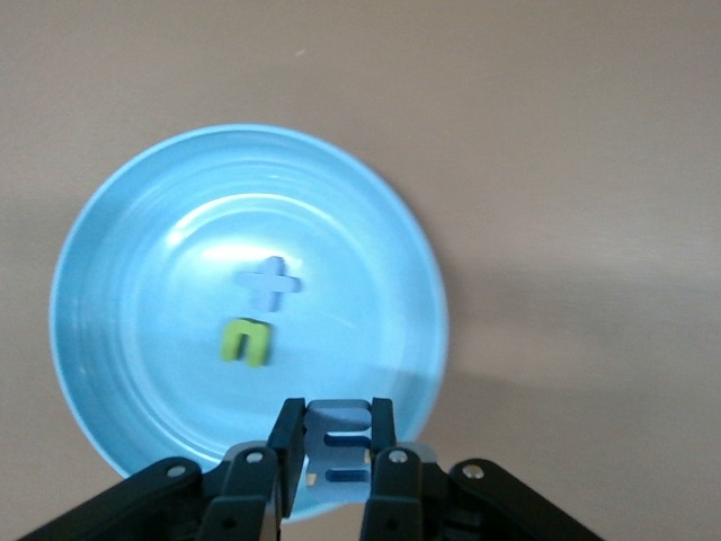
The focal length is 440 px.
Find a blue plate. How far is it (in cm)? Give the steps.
Pixel: (243, 271)
Endpoints: (49, 322), (436, 264)
Apparent size = √((436 − 49)² + (322 − 264)²) = 391 px
Actual size ≈ 19.7 cm
Depth = focal length × actual size / apparent size = 440 × 19.7 / 391 = 22.2 cm
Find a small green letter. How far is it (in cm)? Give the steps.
Pixel: (241, 331)
Endpoints: (223, 336), (268, 347)
Apparent size = √((268 − 223)² + (347 − 336)²) = 46 px
Actual size ≈ 2.5 cm
Depth = focal length × actual size / apparent size = 440 × 2.5 / 46 = 23.9 cm
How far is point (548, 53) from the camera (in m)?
0.225
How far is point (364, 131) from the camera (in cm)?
23.3
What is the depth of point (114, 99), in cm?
23.9
